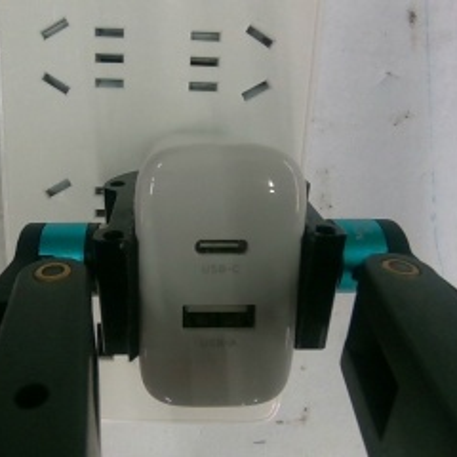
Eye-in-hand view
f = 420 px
Relative position in the image: is the white power strip at x=126, y=71 right or left of the white charger at x=221, y=189?
Answer: Left.
In the image, going from the white charger at x=221, y=189 to the white power strip at x=126, y=71, is the direction up or down?
Answer: Up.
Do you think the white charger at x=221, y=189 is too wide for the gripper fingers if they open to 14 mm? Write 1 for yes and 0 for no.
Answer: 1
